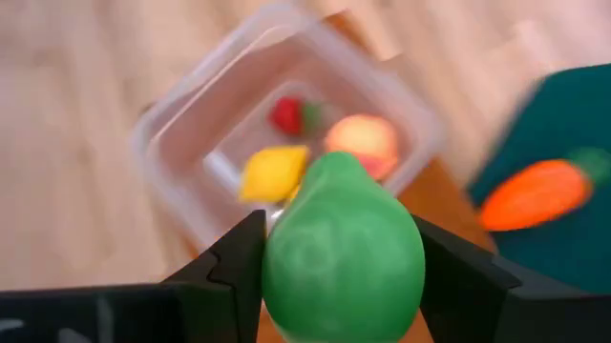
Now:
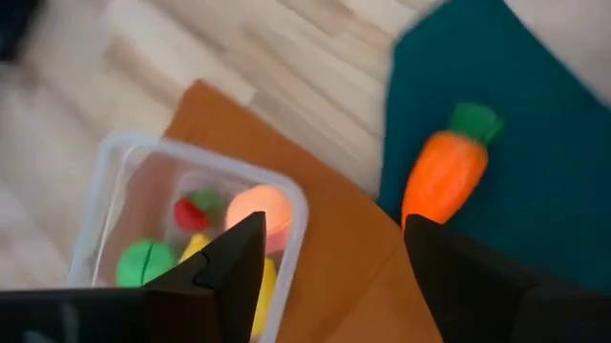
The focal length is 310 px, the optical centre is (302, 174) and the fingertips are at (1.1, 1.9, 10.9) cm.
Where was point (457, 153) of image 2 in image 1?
[565, 181]
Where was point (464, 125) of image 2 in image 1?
[581, 161]
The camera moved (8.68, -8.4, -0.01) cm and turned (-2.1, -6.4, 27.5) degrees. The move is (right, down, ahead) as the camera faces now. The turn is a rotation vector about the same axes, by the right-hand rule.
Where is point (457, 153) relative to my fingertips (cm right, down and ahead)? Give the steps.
Same point in image 1: (565, 181)
Lens distortion: small
Corrected for the turn = (565, 181) rotated by (2.1, 6.4, -27.5) degrees = (599, 25)
Parallax in x = 599 - 457 = 142 px
Pixels from centre = 599 - 302 = 297 px
Depth = (focal length * move right - pixels from centre * move ahead) / parallax = (310 * 8.68 - 297 * (-0.01)) / 142 = (2690.8 - (-2.97)) / 142 = 2693.77 / 142 = 19.0 cm
Right of the camera = (x - centre x) * depth / focal length = (457 - 302) * 19.0 / 310 = 9.5 cm
Down from the camera = (y - centre y) * depth / focal length = (153 - 174) * 19.0 / 310 = -1.3 cm
From the fingertips = (right, down, depth) - fingertips = (9.5, -1.3, 19.0) - (1.1, 1.9, 10.9) = (8.4, -3.2, 8.1) cm
Between the fingers? no
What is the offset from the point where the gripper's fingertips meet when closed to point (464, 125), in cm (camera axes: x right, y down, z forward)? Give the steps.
Same point in image 1: (581, 161)
Lens distortion: small
Corrected for the turn = (581, 161) rotated by (2.1, 6.4, -27.5) degrees = (606, -4)
Parallax in x = 606 - 464 = 142 px
Pixels from centre = 606 - 302 = 304 px
Depth = (focal length * move right - pixels from centre * move ahead) / parallax = (310 * 8.68 - 304 * (-0.01)) / 142 = (2690.8 - (-3.04)) / 142 = 2693.84 / 142 = 19.0 cm
Right of the camera = (x - centre x) * depth / focal length = (464 - 302) * 19.0 / 310 = 9.9 cm
Down from the camera = (y - centre y) * depth / focal length = (125 - 174) * 19.0 / 310 = -3.0 cm
From the fingertips = (right, down, depth) - fingertips = (9.9, -3.0, 19.0) - (1.1, 1.9, 10.9) = (8.8, -4.9, 8.1) cm
Between the fingers? no
